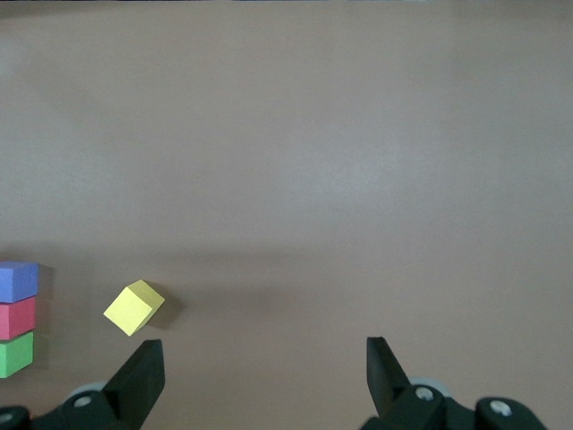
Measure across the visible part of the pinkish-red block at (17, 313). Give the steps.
Real span ≈ 6.2 cm
Edge pixels: (17, 301), (17, 335)
Apparent span = 335 − 301 = 34 px
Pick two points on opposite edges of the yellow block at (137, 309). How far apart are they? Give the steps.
Real span ≈ 6.3 cm
Edge pixels: (120, 294), (148, 319)
Apparent span = √((148 − 120)² + (319 − 294)²) = 38 px
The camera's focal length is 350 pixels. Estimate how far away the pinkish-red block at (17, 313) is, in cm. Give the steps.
Distance = focal length × real span / apparent span = 350 × 6.2 / 34 = 63.8 cm
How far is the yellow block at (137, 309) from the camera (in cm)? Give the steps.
Distance = focal length × real span / apparent span = 350 × 6.3 / 38 = 58.0 cm
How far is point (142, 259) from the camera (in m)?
0.639
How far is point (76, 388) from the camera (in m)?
0.653
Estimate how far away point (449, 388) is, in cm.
62.5
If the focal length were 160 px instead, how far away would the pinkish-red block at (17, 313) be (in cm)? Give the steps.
Distance = focal length × real span / apparent span = 160 × 6.2 / 34 = 29.2 cm
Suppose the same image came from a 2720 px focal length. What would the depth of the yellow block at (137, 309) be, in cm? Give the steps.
Distance = focal length × real span / apparent span = 2720 × 6.3 / 38 = 450.9 cm
